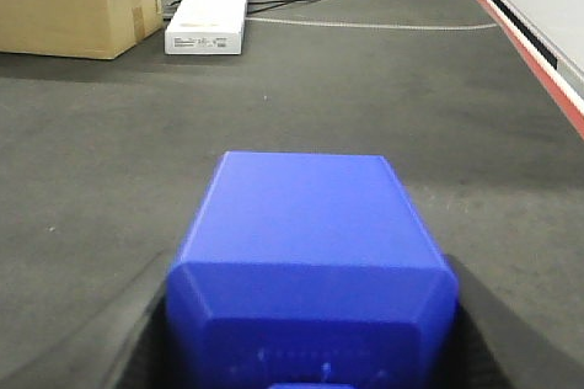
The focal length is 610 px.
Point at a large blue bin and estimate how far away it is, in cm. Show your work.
Location: (309, 275)
Opposite edges: (167, 306), (455, 306)
Span in the image = 455 - 167 = 288 px
Physical span ~ 4.6 cm
Distance = focal length * physical span / span in the image = 610 * 4.6 / 288 = 9.7 cm
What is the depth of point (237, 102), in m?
0.933
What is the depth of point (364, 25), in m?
1.385
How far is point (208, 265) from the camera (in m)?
0.095
